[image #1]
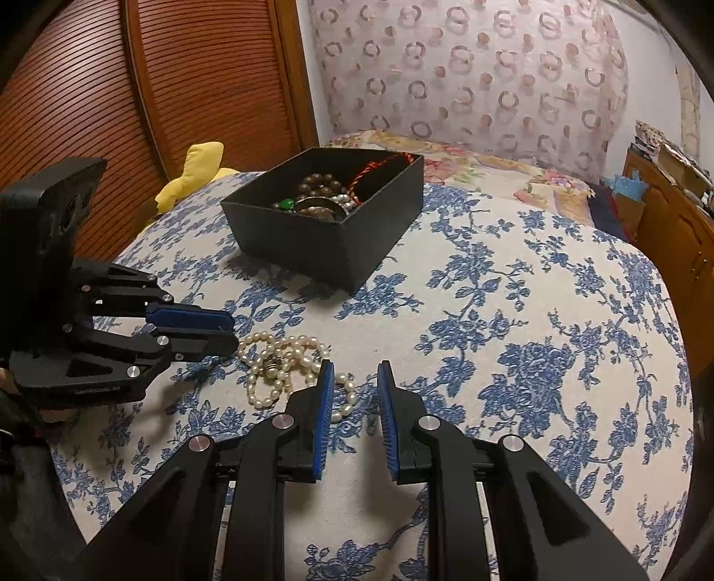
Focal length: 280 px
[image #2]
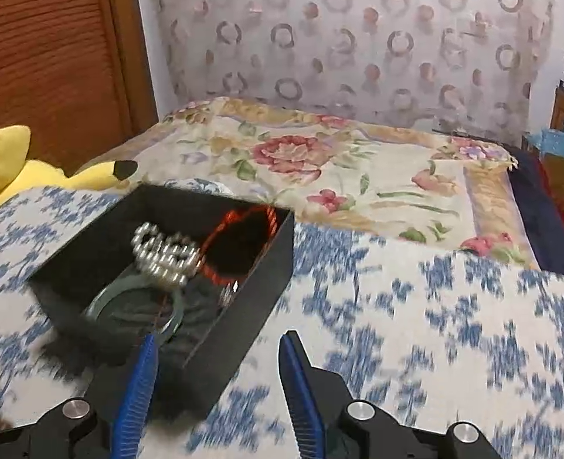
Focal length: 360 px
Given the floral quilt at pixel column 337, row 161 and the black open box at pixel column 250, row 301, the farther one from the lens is the floral quilt.
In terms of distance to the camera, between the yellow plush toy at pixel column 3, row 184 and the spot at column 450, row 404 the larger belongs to the yellow plush toy at pixel column 3, row 184.
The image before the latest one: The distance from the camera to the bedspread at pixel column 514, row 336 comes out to 14.8cm.
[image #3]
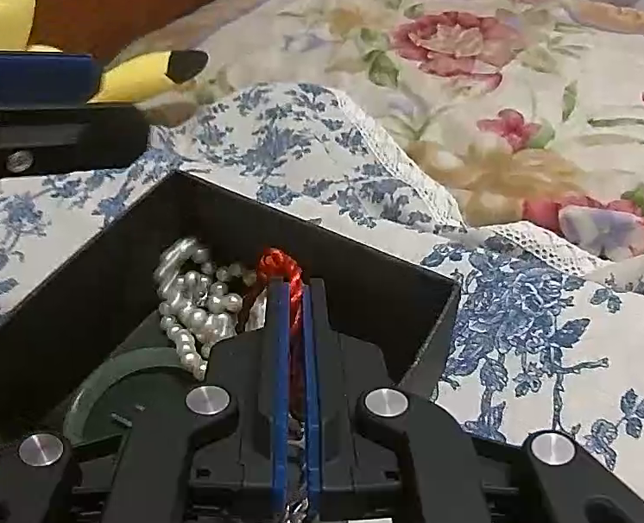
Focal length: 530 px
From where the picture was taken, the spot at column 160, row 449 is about 7.2cm away.
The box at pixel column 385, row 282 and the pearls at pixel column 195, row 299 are 8.7cm apart.
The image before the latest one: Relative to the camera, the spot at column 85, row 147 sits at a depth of 108.6cm.
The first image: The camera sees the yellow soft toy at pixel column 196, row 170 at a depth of 56.2cm.
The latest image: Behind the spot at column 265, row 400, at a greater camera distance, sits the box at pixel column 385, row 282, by 9.3cm.
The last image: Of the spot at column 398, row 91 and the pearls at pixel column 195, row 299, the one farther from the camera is the spot at column 398, row 91.
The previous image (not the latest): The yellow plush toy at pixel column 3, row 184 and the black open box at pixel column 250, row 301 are 64.4cm apart.
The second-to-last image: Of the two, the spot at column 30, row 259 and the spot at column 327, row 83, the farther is the spot at column 327, row 83.
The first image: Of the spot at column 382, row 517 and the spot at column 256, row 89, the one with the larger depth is the spot at column 256, row 89.
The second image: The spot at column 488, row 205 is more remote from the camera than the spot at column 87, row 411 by 81.9cm.
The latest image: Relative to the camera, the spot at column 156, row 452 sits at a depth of 7.2cm.
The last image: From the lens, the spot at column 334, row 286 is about 19.4cm away.
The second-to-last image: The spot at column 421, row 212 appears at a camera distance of 85.0cm.
